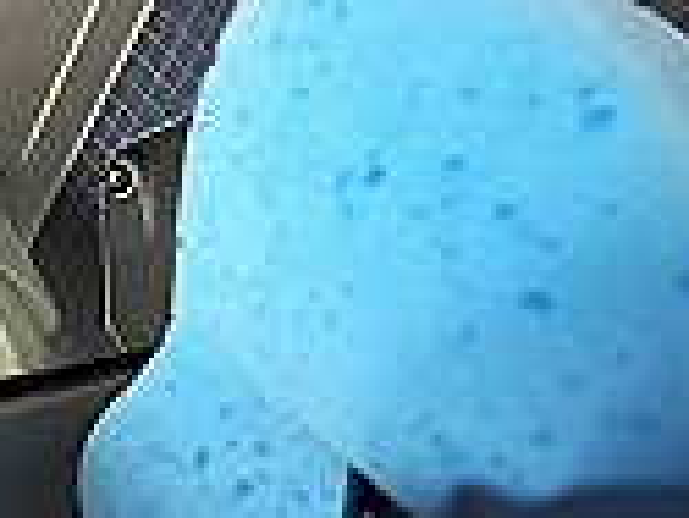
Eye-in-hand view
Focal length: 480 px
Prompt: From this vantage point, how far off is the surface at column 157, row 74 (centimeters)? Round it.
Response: 97 centimeters

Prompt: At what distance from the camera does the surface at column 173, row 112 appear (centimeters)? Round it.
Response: 96 centimeters

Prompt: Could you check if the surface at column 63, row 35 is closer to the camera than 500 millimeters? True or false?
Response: false

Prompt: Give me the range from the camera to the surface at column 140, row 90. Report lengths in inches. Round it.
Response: 39 inches

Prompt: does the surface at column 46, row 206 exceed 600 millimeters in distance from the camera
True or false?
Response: true

